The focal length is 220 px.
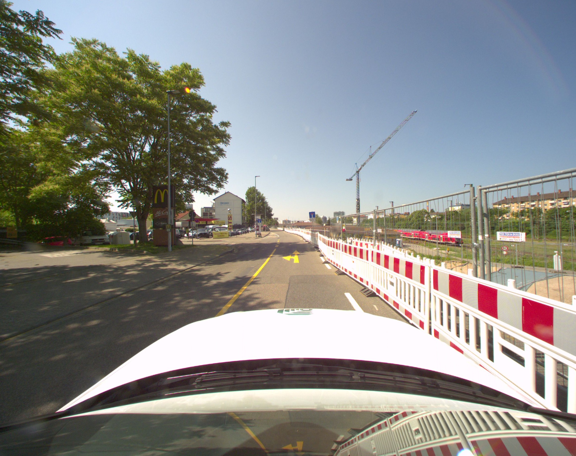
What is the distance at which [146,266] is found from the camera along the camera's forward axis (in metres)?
8.98

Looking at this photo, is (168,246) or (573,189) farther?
(168,246)

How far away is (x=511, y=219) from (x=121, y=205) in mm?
19174

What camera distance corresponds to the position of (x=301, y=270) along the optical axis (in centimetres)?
772

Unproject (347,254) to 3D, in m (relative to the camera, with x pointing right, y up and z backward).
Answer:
(1.67, -0.82, -6.50)

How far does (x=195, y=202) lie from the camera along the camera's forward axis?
1761 cm

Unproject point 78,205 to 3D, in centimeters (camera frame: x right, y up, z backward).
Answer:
(-1857, 181, -1872)

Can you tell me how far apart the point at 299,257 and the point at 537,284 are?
593 inches

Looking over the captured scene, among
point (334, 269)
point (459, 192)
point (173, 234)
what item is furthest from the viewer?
point (173, 234)

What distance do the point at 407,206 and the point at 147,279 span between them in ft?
25.5

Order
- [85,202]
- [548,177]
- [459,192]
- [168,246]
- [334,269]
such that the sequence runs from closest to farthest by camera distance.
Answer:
[548,177]
[459,192]
[334,269]
[168,246]
[85,202]

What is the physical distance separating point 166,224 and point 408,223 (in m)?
15.6

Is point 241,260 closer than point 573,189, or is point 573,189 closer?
point 573,189

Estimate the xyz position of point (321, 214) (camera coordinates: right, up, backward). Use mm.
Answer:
(2911, 1173, -21201)

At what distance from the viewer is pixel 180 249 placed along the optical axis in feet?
51.0

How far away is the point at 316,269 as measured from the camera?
308 inches

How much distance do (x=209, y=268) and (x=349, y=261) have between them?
589cm

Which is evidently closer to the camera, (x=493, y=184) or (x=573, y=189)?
(x=573, y=189)

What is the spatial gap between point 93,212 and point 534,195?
27345 mm

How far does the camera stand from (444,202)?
3.15 meters

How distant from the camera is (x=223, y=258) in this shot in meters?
12.3

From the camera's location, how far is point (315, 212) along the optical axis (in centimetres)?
2135

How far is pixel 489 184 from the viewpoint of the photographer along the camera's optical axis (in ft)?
7.81
